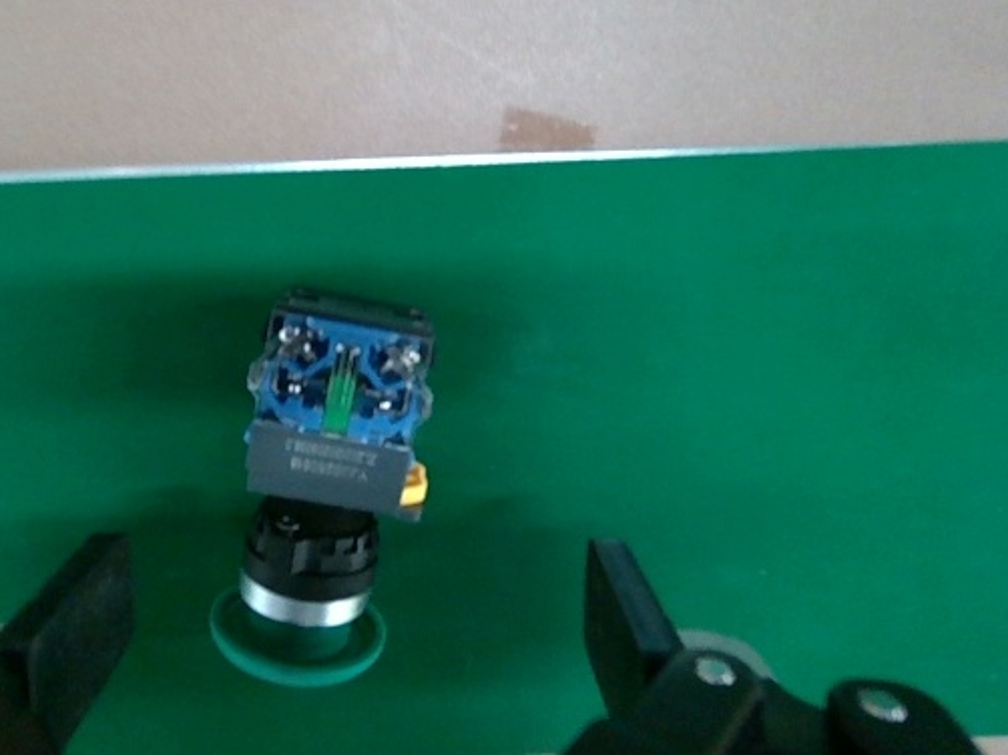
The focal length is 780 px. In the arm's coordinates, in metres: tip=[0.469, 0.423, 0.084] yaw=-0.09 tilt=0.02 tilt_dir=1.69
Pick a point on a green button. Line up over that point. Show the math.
Green button: pixel (336, 442)
Spot straight below the gripper: (365, 559)
Offset right in the picture ~ -0.004 m
Offset up in the picture ~ 0.031 m
Picture right, in the arm's axes = (cos(yaw), sin(yaw)) = (cos(-0.09), sin(-0.09)) = (0.996, -0.090)
Picture up, in the arm's axes = (-sin(yaw), cos(yaw)) = (0.090, 0.996)
Move = offset right * picture right + offset up * picture up = -0.004 * (0.996, -0.090) + 0.031 * (0.090, 0.996) = (-0.001, 0.031) m
New position = tip + move = (0.469, 0.423) + (-0.001, 0.031) = (0.468, 0.454) m
Distance to move = sqrt((-0.001)**2 + 0.031**2) = 0.031 m
Lined up already (within 0.02 m)? 0.031 >= 0.02, so no
